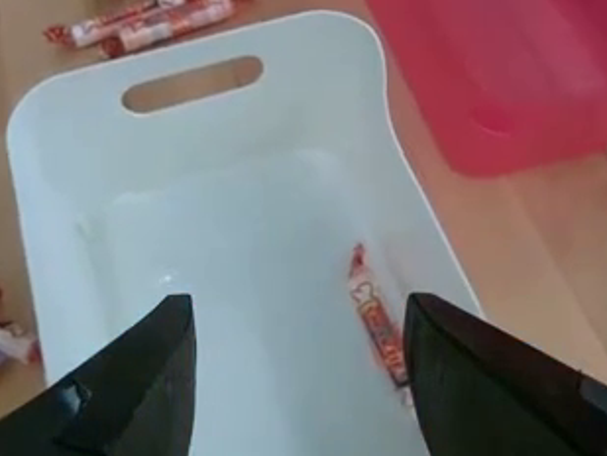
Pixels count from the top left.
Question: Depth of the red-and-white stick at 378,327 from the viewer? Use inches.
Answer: 10.1 in

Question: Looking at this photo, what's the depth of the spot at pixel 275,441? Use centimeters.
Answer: 24.5 cm

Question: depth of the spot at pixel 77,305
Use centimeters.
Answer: 23.2 cm

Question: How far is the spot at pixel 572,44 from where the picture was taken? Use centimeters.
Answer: 34.8 cm

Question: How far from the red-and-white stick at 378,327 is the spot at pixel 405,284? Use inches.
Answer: 0.8 in

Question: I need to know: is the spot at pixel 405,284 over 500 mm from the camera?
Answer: no

